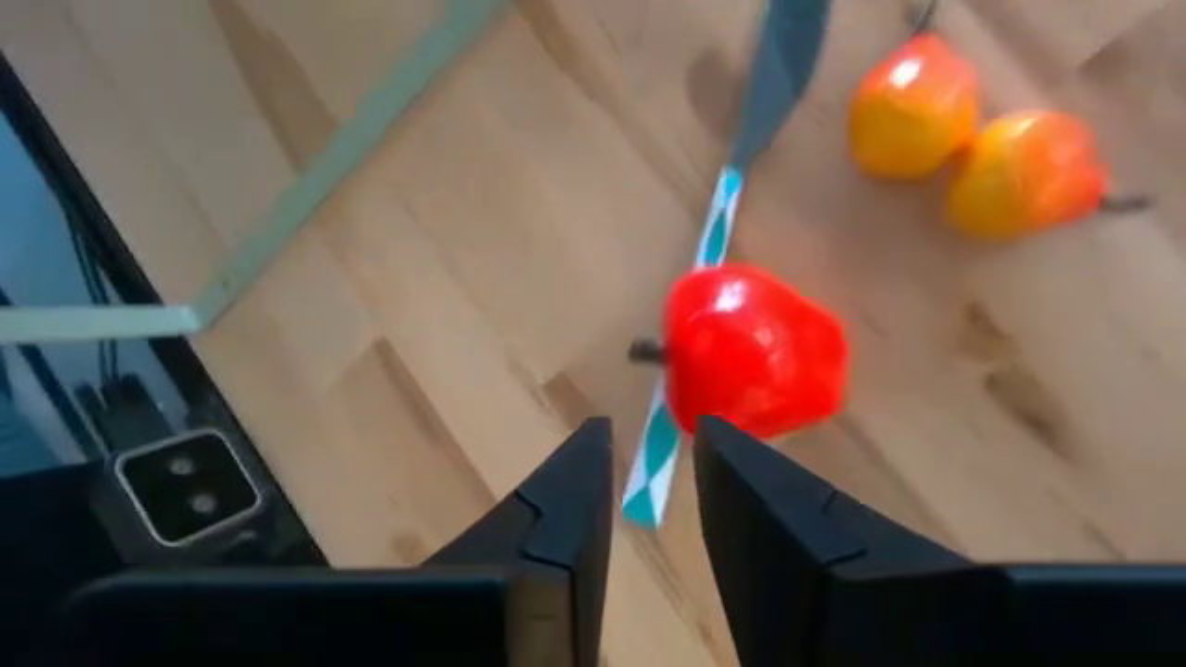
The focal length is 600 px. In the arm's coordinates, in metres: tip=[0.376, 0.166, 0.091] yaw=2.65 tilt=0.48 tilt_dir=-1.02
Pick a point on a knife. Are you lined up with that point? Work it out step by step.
Knife: pixel (781, 67)
Spot straight below the gripper: (740, 370)
Gap right in the picture ≈ 0.005 m
Gap up in the picture ≈ 0.091 m
Picture right, in the arm's axes = (cos(yaw), sin(yaw)) = (cos(2.65), sin(2.65)) = (-0.882, 0.472)
Picture up, in the arm's axes = (-sin(yaw), cos(yaw)) = (-0.472, -0.882)
Move = gap right × picture right + gap up × picture up = 0.005 × (-0.882, 0.472) + 0.091 × (-0.472, -0.882) = (-0.047, -0.078) m
Goal = tip + move = (0.376, 0.166) + (-0.047, -0.078) = (0.329, 0.088) m
Distance to move = √((-0.047)² + (-0.078)²) = 0.091 m
Lined up (within 0.02 m)? 0.091 ≥ 0.02, so no
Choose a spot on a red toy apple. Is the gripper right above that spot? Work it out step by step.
Red toy apple: pixel (751, 352)
Spot straight below the gripper: (740, 370)
Gap right in the picture ≈ 0.003 m
Gap up in the picture ≈ 0.006 m
Picture right, in the arm's axes = (cos(yaw), sin(yaw)) = (cos(2.65), sin(2.65)) = (-0.882, 0.472)
Picture up, in the arm's axes = (-sin(yaw), cos(yaw)) = (-0.472, -0.882)
Move = gap right × picture right + gap up × picture up = 0.003 × (-0.882, 0.472) + 0.006 × (-0.472, -0.882) = (-0.005, -0.004) m
Goal = tip + move = (0.376, 0.166) + (-0.005, -0.004) = (0.371, 0.162) m
Distance to move = √((-0.005)² + (-0.004)²) = 0.006 m
Lined up (within 0.02 m)? 0.006 < 0.02, so yes
